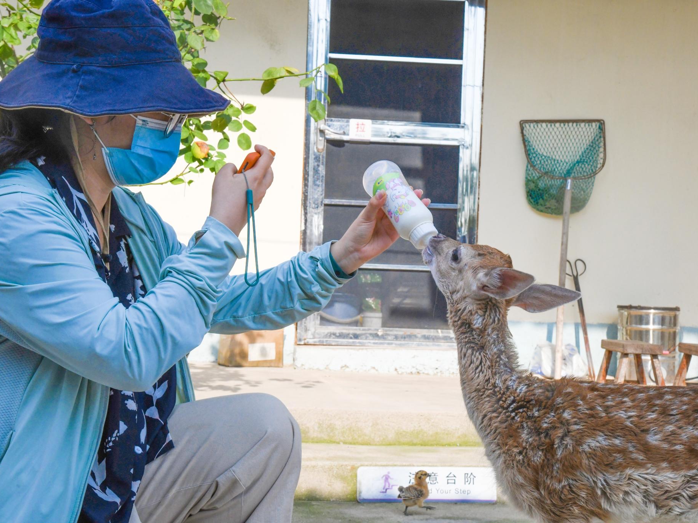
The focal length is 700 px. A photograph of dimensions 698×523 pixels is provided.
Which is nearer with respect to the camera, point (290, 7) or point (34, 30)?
point (34, 30)

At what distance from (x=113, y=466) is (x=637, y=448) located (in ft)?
5.84

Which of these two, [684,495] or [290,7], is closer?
[684,495]

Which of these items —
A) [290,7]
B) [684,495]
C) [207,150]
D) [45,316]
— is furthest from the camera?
[290,7]

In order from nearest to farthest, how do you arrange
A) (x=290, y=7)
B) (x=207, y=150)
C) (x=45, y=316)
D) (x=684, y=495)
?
1. (x=45, y=316)
2. (x=684, y=495)
3. (x=207, y=150)
4. (x=290, y=7)

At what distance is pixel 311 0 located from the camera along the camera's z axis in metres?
6.22

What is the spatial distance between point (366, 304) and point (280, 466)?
417 centimetres

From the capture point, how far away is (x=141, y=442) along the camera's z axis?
2.09 m

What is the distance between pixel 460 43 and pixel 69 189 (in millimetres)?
5131

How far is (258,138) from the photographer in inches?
246

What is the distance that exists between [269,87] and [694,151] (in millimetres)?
5158

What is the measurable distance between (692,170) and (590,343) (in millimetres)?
1926

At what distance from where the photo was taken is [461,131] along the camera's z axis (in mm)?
6397

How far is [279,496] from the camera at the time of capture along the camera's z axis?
2.35m

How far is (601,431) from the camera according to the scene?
2.60m

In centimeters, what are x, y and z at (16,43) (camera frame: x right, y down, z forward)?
(-144, -94, 303)

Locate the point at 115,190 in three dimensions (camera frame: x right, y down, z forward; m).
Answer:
(-0.81, -0.24, 2.43)

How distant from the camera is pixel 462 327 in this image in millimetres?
3103

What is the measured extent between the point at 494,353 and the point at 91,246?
1734 mm

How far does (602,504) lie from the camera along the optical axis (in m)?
2.55

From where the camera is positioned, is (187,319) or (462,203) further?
(462,203)

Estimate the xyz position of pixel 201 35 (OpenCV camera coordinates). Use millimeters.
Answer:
(-733, -1125, 3500)

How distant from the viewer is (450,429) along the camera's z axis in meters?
4.82
